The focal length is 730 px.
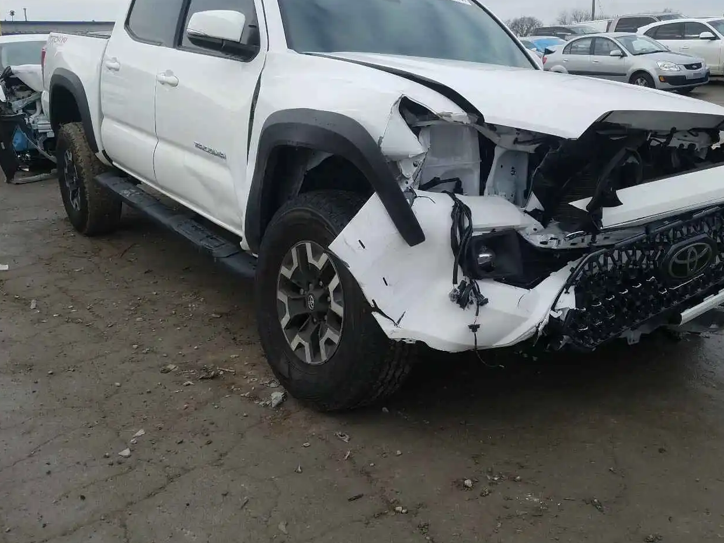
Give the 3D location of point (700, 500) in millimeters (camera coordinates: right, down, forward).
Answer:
(1204, 812, 2551)

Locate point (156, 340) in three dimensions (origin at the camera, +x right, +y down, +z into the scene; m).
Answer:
(-1.13, 0.38, 4.08)

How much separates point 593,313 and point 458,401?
0.94 metres

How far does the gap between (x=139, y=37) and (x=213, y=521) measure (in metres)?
3.35

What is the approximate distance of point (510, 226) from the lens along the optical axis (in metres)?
2.56

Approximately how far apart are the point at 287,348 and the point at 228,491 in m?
0.71

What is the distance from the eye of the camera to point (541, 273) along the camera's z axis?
2.60 metres

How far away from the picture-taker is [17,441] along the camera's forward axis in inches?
121

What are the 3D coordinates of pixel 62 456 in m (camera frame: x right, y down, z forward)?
(-1.18, 0.73, 2.94)

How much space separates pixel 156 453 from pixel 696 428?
2226 millimetres

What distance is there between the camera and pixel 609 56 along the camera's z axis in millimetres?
15426

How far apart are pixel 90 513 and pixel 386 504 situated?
1.03 m

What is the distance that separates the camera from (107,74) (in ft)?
16.3

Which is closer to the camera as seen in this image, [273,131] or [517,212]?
[517,212]

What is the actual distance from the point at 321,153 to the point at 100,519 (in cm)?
161

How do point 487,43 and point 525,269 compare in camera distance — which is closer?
point 525,269

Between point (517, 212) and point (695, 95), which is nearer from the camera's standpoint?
point (517, 212)

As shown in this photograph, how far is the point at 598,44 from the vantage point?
15.8 meters

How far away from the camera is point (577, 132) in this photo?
7.75ft

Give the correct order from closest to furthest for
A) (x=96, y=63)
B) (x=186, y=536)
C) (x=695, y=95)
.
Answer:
(x=186, y=536), (x=96, y=63), (x=695, y=95)

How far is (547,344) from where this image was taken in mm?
2646

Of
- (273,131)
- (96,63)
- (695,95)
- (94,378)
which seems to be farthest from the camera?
(695,95)

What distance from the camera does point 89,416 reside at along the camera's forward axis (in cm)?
326
